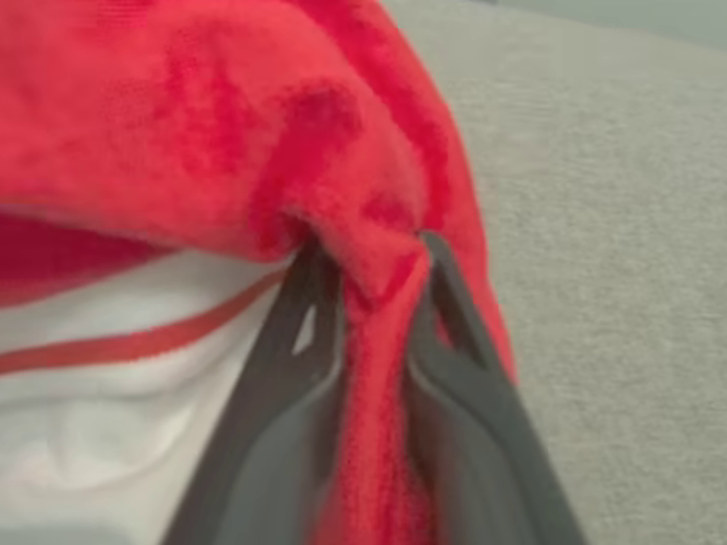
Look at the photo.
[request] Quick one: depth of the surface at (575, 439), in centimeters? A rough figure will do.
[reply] 22cm.
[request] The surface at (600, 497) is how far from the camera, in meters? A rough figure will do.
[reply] 0.21m.
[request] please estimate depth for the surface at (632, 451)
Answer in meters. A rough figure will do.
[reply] 0.23m.
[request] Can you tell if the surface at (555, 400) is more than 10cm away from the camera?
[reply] Yes.
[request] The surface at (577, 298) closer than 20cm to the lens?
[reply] No.
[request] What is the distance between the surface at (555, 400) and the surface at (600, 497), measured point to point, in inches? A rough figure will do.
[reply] 1in.
